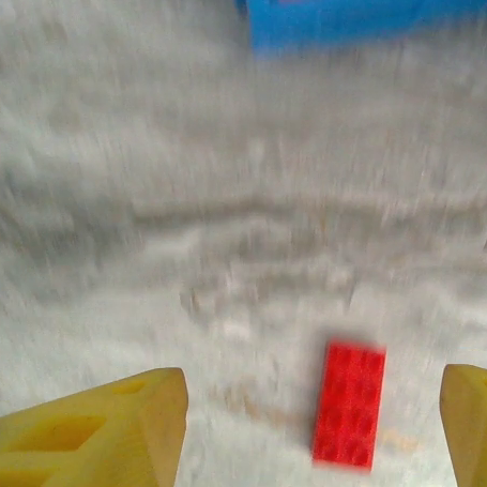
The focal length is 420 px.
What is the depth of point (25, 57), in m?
0.282
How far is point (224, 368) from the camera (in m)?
0.242
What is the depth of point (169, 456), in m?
0.084
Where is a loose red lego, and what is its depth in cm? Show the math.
Pixel: (350, 405)
Edges: (340, 465), (358, 342)
Span in the image = √((358 − 340)² + (465 − 342)²) = 124 px
Real span ≈ 6.4 cm
Depth = focal length × real span / span in the image = 420 × 6.4 / 124 = 21.7 cm
